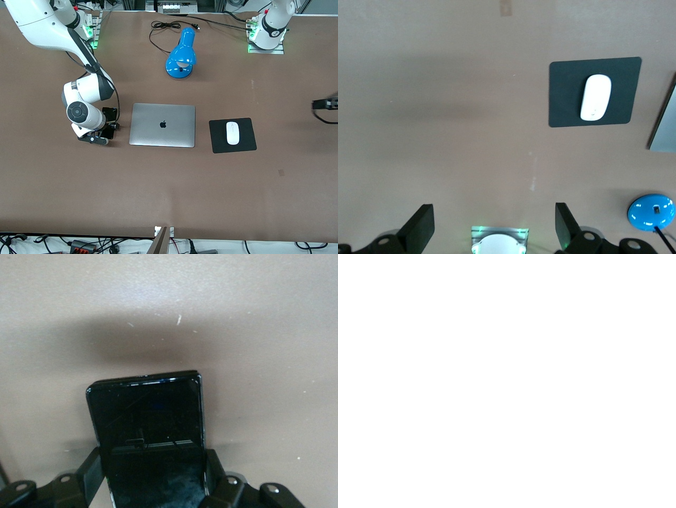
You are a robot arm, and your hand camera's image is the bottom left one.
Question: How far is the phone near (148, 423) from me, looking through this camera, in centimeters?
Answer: 12.8cm

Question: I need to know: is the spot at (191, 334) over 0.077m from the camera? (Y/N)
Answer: Y

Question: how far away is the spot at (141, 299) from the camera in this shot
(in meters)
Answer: 0.115m

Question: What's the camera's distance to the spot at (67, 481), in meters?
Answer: 0.108m

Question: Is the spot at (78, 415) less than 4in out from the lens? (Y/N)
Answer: N

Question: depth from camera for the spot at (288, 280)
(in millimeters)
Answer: 115mm

